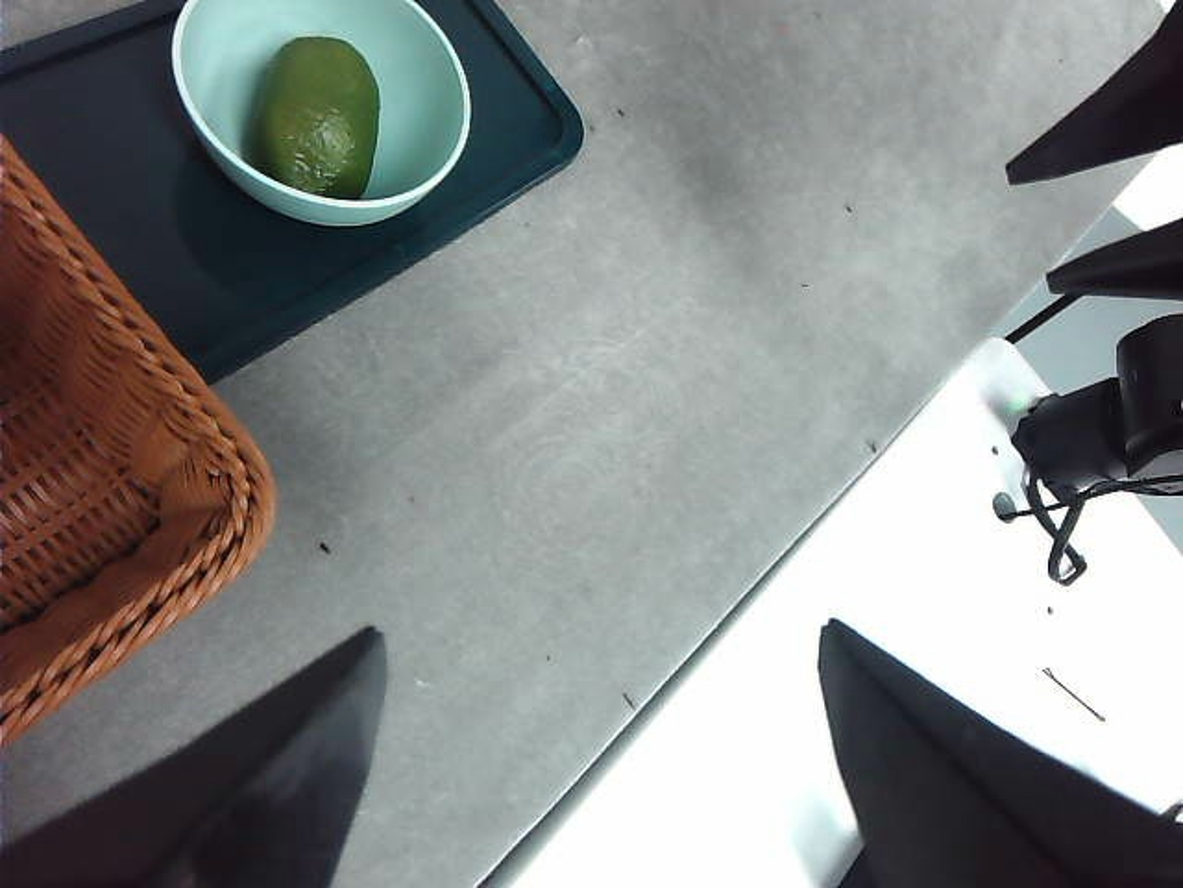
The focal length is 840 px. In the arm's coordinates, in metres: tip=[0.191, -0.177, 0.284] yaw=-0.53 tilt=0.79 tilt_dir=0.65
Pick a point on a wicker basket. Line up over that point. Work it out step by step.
Wicker basket: pixel (137, 491)
Where the gripper would land: (382, 721)
Offset right in the image ≈ -0.104 m
Offset up in the image ≈ 0.085 m
Image right, in the arm's axes = (cos(yaw), sin(yaw)) = (cos(-0.53), sin(-0.53)) = (0.863, -0.506)
Image up, in the arm's axes = (-sin(yaw), cos(yaw)) = (0.506, 0.863)
Move = offset right × image right + offset up × image up = -0.104 × (0.863, -0.506) + 0.085 × (0.506, 0.863) = (-0.047, 0.126) m
New position = tip + move = (0.191, -0.177) + (-0.047, 0.126) = (0.144, -0.051) m
Distance to move = √((-0.047)² + 0.126²) = 0.134 m
Lined up already (within 0.02 m)? 0.134 ≥ 0.02, so no
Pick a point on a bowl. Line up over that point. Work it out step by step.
Bowl: pixel (228, 41)
Where the gripper would land: (382, 721)
Offset right in the image ≈ -0.098 m
Offset up in the image ≈ 0.283 m
Image right, in the arm's axes = (cos(yaw), sin(yaw)) = (cos(-0.53), sin(-0.53)) = (0.863, -0.506)
Image up, in the arm's axes = (-sin(yaw), cos(yaw)) = (0.506, 0.863)
Move = offset right × image right + offset up × image up = -0.098 × (0.863, -0.506) + 0.283 × (0.506, 0.863) = (0.059, 0.294) m
New position = tip + move = (0.191, -0.177) + (0.059, 0.294) = (0.250, 0.117) m
Distance to move = √(0.059² + 0.294²) = 0.300 m
Lined up already (within 0.02 m)? 0.300 ≥ 0.02, so no
